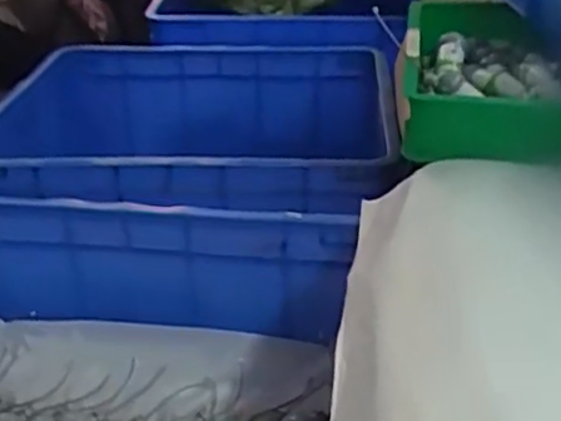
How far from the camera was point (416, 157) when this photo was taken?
2.755ft

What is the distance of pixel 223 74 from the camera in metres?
1.38

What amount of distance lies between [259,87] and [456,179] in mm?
676

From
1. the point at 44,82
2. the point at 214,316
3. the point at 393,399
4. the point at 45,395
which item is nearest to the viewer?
the point at 393,399

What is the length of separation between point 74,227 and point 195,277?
0.15m

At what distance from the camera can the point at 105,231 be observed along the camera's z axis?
85.2cm

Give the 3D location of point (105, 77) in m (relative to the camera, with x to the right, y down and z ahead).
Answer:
(-0.310, -0.236, 1.367)

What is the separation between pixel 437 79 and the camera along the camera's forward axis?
0.86 m

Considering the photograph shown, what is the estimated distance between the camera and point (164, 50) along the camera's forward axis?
137.9 centimetres

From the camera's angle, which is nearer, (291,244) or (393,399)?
(393,399)

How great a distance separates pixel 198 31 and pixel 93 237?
63.8cm

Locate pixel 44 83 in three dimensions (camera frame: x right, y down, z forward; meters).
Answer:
(-0.421, -0.227, 1.375)

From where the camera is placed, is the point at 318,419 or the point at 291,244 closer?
the point at 318,419

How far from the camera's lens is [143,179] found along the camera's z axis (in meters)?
1.00

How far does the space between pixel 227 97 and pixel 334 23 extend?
0.27m

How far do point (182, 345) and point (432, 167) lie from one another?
1.094ft

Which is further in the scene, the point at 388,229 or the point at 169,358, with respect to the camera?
the point at 169,358

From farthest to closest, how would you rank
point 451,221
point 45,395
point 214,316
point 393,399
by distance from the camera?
point 214,316 → point 45,395 → point 451,221 → point 393,399

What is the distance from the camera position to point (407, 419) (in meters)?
0.49

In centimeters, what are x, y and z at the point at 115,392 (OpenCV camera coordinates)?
(-17.0, 18.8, 79.4)

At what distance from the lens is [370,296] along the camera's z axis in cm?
67.0

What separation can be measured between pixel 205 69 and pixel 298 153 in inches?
17.25

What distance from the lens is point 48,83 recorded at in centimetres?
136.9
